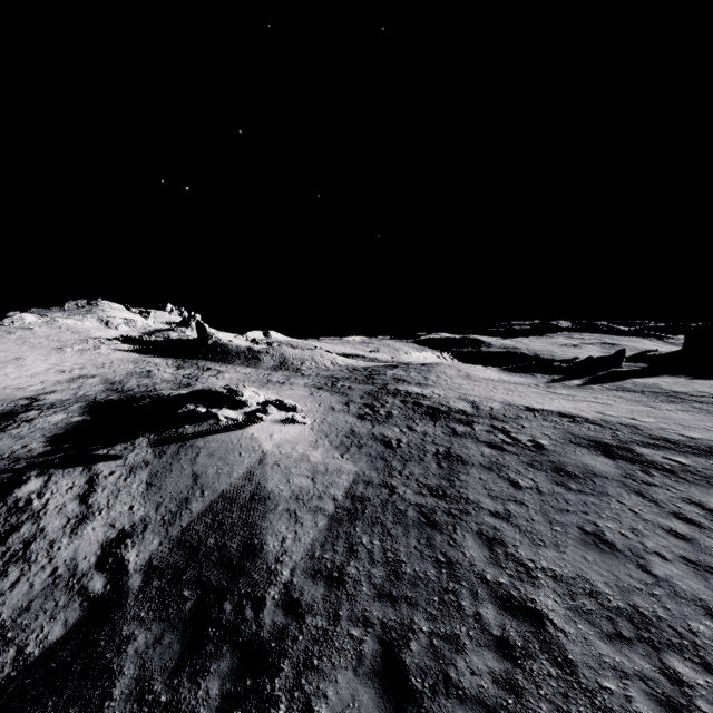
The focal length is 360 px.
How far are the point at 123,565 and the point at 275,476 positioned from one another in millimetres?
4834

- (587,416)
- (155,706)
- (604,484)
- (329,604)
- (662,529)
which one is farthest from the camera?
(587,416)

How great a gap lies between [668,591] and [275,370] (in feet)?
126

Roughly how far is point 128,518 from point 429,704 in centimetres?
951

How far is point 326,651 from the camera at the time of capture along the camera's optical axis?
21.3 ft

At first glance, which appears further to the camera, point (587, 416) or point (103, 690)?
point (587, 416)

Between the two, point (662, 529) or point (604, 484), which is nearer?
point (662, 529)

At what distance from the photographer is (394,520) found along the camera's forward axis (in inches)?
397

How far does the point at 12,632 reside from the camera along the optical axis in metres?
7.35

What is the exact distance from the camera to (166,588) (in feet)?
27.5

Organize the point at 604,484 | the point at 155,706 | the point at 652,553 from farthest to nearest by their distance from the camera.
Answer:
the point at 604,484
the point at 652,553
the point at 155,706

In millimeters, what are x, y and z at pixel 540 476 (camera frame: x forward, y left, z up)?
(12188, -6303, -4094)

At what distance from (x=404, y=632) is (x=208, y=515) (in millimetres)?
6851

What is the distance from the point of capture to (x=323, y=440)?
16078 mm

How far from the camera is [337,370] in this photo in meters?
41.8

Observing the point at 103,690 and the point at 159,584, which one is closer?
the point at 103,690

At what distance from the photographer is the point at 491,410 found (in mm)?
20438

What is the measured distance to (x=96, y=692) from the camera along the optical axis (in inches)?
241

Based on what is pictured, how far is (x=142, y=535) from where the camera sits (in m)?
10.1

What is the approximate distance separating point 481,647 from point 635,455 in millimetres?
11278

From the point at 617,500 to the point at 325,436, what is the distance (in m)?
11.0

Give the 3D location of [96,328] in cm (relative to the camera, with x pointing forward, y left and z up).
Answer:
(5556, 4054, 443)

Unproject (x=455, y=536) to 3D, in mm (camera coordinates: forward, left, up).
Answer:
(9188, -2541, -4637)
